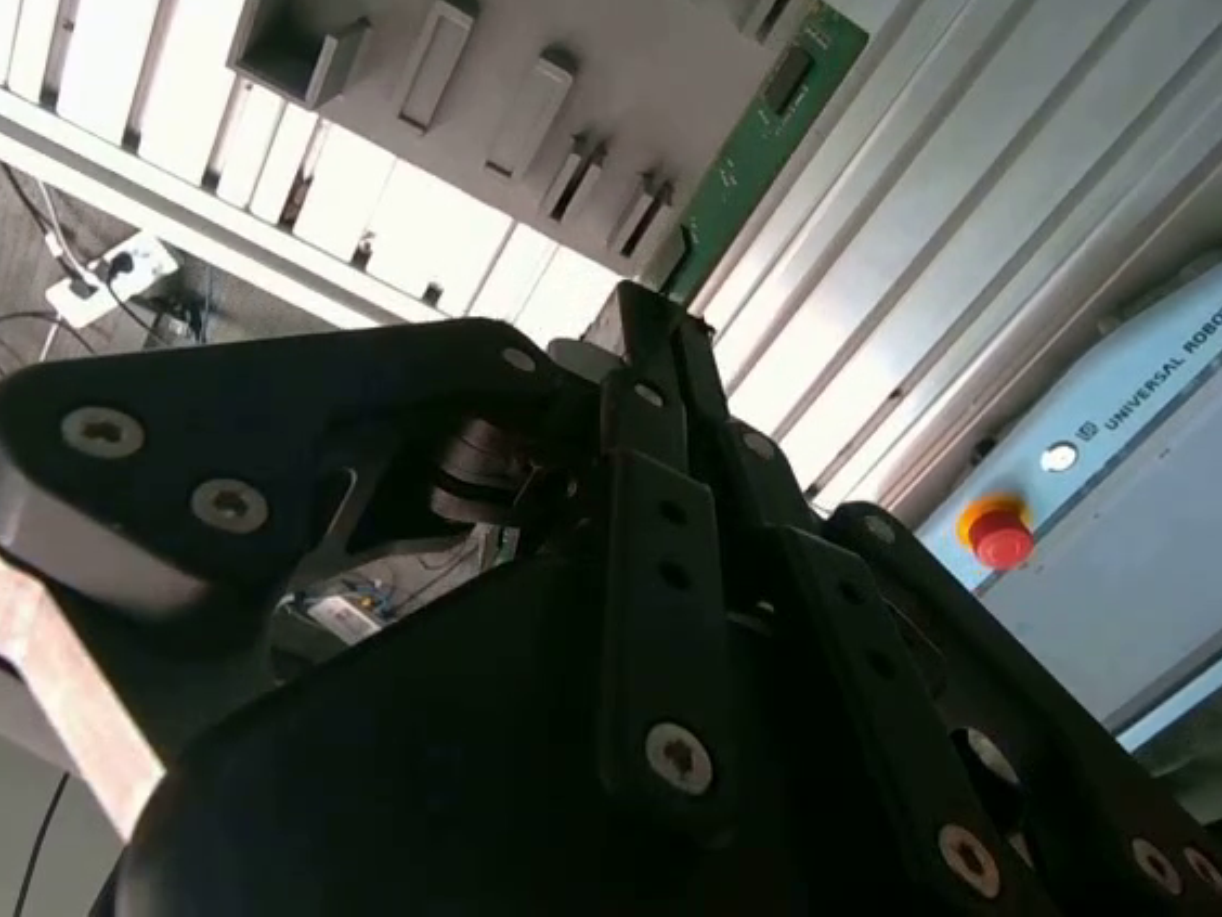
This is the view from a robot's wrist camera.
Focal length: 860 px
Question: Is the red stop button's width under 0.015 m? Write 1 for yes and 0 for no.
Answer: 0

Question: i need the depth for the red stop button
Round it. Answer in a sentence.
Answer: It's 0.43 m away.

